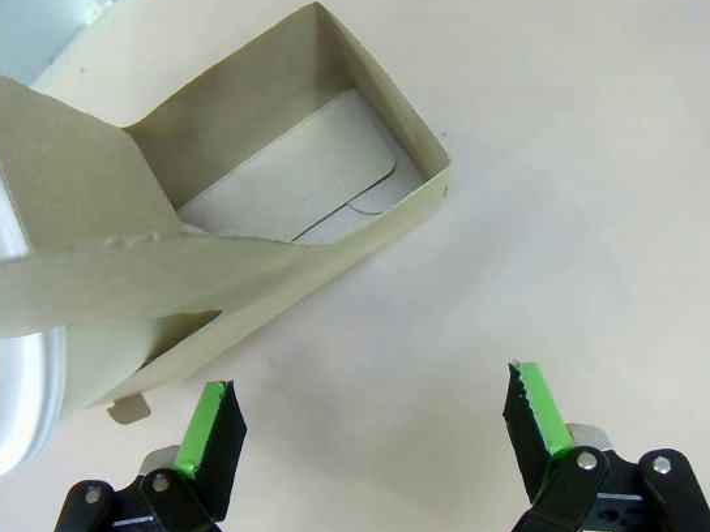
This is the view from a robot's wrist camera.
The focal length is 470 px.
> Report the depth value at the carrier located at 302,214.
25.5 cm
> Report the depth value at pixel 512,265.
23.4 cm
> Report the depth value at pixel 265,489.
24.8 cm
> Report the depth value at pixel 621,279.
22.3 cm
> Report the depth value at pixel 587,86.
23.2 cm
